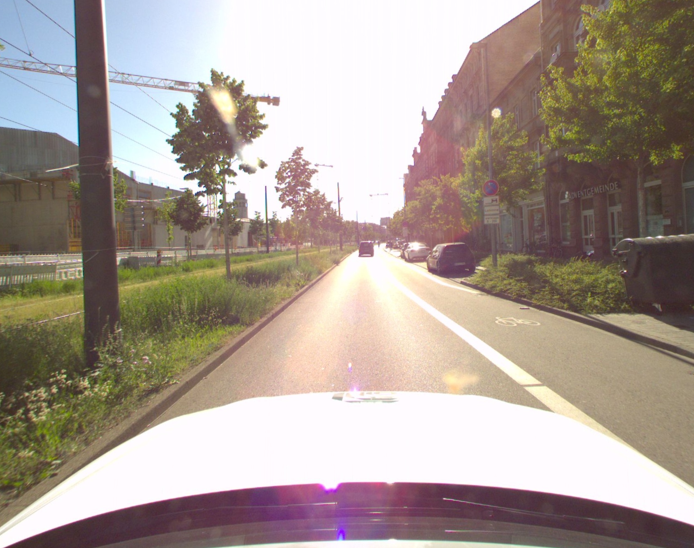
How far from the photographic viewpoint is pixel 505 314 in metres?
8.40

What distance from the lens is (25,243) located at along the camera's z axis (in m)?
46.4

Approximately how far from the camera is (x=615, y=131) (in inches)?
348

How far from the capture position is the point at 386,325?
24.9ft

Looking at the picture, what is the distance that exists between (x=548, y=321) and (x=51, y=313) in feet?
37.8

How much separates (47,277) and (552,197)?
25921 millimetres

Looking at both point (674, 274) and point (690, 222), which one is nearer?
point (674, 274)

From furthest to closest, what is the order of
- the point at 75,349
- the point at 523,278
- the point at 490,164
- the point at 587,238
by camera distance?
the point at 587,238 > the point at 490,164 > the point at 523,278 > the point at 75,349

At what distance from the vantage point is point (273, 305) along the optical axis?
9063 mm

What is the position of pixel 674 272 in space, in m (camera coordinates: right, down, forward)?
(5.94, -0.04, 7.04)

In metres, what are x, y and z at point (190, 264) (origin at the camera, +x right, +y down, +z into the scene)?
(-10.16, -0.70, 26.51)

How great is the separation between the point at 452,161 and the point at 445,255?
3389 centimetres

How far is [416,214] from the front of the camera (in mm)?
39052

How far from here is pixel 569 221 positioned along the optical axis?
2199 centimetres

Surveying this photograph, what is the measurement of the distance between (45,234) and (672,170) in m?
55.7

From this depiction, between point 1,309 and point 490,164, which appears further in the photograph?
point 490,164

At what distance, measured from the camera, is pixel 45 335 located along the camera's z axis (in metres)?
4.63

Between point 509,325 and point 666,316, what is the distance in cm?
266

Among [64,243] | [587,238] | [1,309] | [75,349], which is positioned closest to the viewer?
[75,349]

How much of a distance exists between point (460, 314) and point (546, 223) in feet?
61.2

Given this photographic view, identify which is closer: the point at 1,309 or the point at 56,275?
the point at 1,309

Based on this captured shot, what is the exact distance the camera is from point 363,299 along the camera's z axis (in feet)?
35.8

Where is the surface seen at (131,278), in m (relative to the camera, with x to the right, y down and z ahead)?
(-10.67, 0.15, 20.37)
